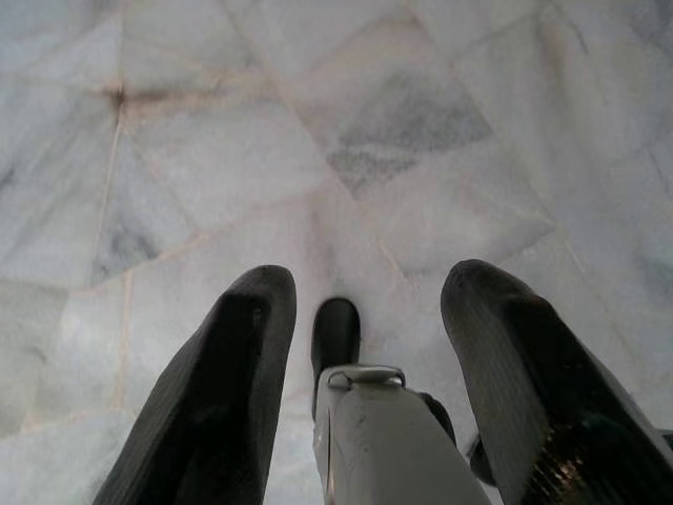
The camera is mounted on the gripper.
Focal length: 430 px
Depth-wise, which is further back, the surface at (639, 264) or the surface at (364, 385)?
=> The surface at (639, 264), I'd say.
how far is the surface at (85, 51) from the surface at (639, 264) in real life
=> roughly 96.4 centimetres
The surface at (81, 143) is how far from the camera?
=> I'd estimate 68.6 centimetres.
